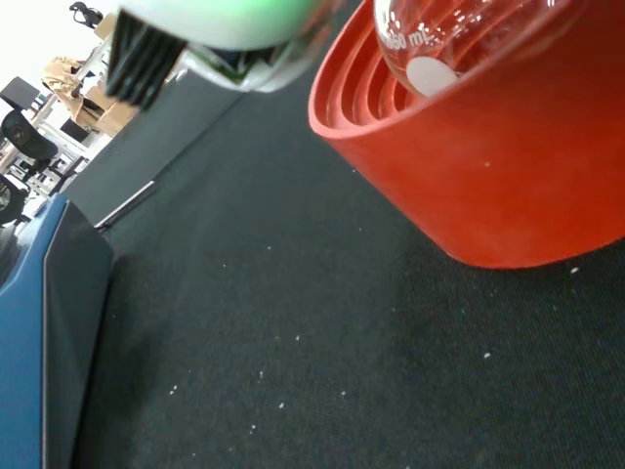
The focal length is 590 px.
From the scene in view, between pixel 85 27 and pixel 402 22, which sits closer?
pixel 402 22

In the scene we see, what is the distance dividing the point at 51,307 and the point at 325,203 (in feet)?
0.514

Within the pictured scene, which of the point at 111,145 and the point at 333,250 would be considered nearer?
the point at 333,250

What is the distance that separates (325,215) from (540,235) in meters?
0.109

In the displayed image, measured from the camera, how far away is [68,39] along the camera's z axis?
474.1cm

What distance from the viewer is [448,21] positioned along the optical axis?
0.425 ft

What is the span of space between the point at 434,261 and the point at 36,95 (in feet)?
17.594

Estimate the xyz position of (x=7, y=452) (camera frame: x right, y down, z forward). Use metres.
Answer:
(-0.109, 0.077, 0.214)

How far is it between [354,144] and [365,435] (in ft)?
0.227

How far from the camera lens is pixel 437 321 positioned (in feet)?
0.488

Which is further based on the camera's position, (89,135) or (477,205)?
(89,135)

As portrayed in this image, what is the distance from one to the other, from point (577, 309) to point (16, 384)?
21.5cm

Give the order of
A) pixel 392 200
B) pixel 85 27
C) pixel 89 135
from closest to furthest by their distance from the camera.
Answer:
pixel 392 200 → pixel 85 27 → pixel 89 135

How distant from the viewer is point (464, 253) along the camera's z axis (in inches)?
5.88

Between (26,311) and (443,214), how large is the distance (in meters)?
0.222

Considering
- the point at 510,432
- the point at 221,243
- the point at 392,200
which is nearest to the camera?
the point at 510,432

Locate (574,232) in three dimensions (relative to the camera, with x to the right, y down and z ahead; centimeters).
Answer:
(5.4, -0.1, 12.6)

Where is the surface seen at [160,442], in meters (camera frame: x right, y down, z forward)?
(-0.054, 0.073, 0.211)

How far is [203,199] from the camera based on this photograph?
1.153 feet

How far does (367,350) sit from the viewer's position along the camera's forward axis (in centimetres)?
16.1

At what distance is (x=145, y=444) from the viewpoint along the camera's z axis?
219 mm

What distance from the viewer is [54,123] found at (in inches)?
196.93

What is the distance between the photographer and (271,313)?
0.211 m
